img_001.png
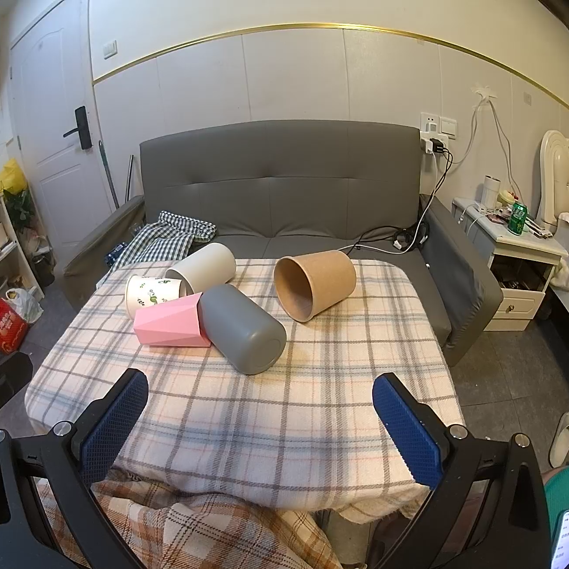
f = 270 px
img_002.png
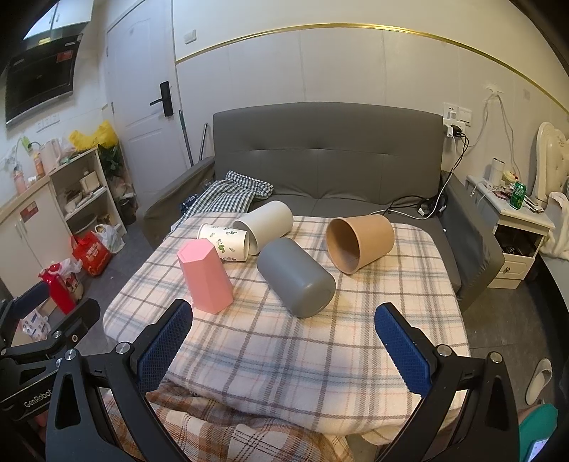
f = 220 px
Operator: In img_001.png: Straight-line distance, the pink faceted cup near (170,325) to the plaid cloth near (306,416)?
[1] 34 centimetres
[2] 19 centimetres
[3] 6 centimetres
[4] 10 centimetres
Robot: 2
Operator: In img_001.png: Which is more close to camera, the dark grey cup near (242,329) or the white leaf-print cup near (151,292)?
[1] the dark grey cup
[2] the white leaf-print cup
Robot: 1
